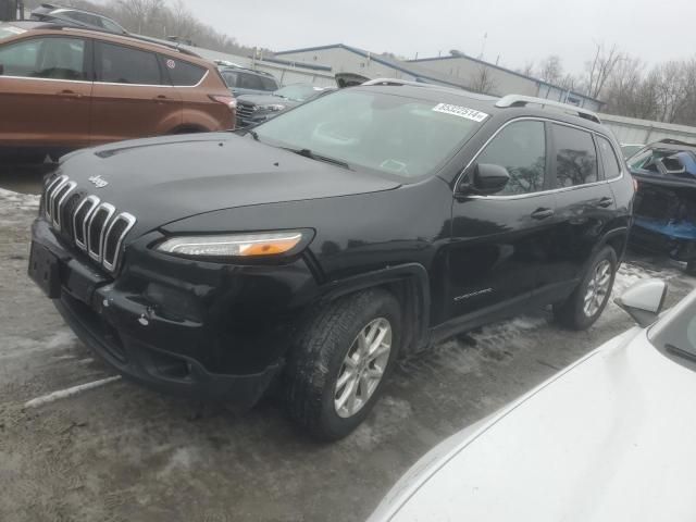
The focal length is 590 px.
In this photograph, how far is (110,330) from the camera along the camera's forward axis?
8.38ft

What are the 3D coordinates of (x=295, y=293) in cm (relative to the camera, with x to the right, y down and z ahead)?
(-21, 13, 240)

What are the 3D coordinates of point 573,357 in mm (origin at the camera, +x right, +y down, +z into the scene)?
(1773, 756, 4645)

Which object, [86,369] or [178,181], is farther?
[86,369]

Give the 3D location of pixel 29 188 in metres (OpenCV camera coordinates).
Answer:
(-3.49, -0.79, 6.49)

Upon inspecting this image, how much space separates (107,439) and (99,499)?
0.37 meters

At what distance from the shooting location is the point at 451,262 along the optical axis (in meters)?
3.15

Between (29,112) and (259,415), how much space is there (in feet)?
16.2

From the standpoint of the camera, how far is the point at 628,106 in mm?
46406

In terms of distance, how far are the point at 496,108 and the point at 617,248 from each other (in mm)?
2249

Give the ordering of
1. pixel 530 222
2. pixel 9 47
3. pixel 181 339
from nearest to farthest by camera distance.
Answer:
1. pixel 181 339
2. pixel 530 222
3. pixel 9 47

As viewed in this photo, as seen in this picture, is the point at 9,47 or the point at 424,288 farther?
the point at 9,47

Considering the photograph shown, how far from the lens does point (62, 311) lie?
2826mm

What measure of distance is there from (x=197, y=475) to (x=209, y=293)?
2.81ft

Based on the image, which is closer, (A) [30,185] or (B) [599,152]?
(B) [599,152]

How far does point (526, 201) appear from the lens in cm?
368

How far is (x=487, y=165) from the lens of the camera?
3.16 m

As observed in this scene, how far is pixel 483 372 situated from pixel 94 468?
2524mm

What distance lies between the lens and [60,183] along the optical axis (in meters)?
2.96

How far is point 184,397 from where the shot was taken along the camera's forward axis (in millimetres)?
2422

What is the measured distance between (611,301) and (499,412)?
496 centimetres

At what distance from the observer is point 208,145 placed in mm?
3414

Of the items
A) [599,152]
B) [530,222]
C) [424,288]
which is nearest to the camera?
[424,288]
